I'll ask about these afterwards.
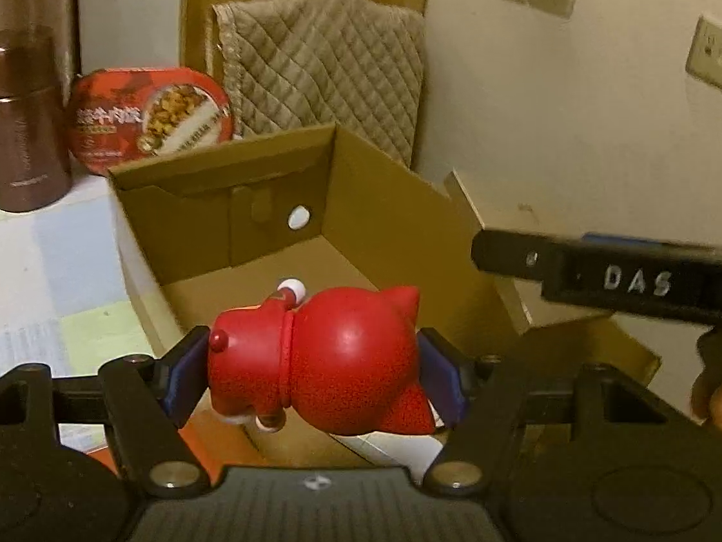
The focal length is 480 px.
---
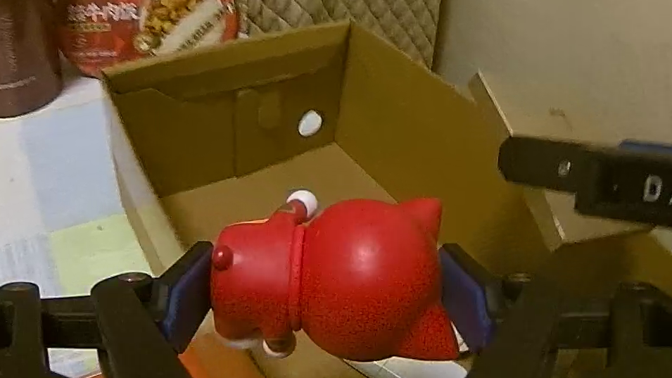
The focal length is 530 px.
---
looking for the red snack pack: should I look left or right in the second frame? left
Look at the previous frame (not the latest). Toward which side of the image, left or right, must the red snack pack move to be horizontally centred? right
